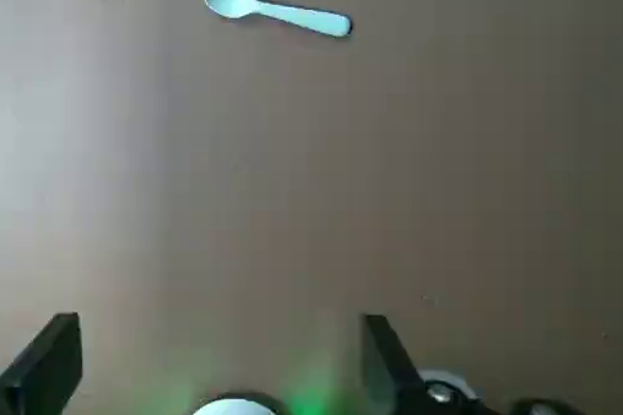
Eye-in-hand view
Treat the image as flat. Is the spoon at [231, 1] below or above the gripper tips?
above
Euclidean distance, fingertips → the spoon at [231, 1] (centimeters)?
41.5 centimeters
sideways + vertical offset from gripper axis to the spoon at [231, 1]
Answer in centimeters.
left 1.4 centimeters / up 17.6 centimeters
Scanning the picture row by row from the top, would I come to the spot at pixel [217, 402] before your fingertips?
no
